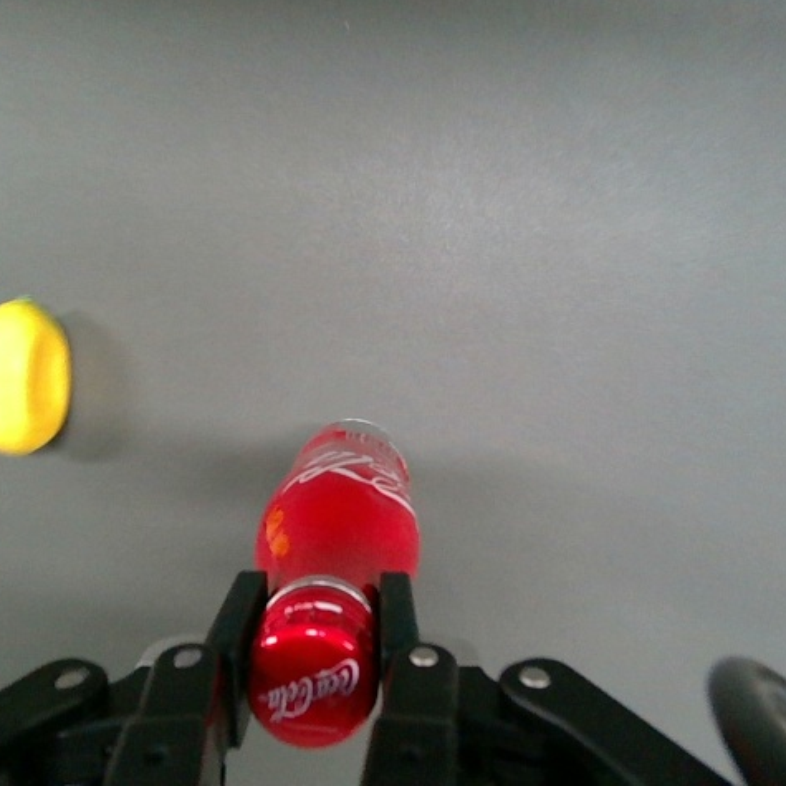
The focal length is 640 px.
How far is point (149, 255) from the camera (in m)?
0.362
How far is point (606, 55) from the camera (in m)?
0.330
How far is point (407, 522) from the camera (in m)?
0.185
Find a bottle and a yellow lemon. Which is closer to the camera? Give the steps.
Bottle: pixel (336, 528), depth: about 16.3 cm
Yellow lemon: pixel (12, 356), depth: about 33.2 cm
Depths: 16.3 < 33.2
Answer: bottle
